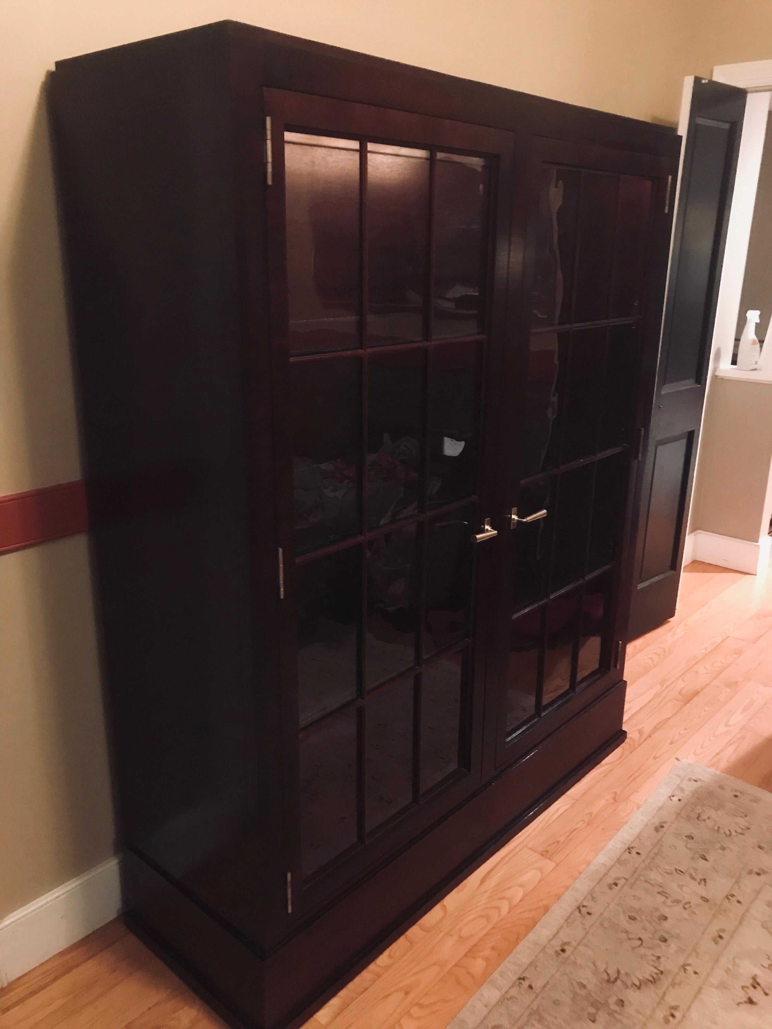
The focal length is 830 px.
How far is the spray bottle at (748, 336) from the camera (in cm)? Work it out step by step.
Edge pixels: (754, 310), (746, 371)
Physical size: about 28.9 cm
Apparent size = sqrt((754 - 746)^2 + (371 - 310)^2) = 62 px
Distance = focal length * physical size / apparent size = 830 * 28.9 / 62 = 386.9 cm
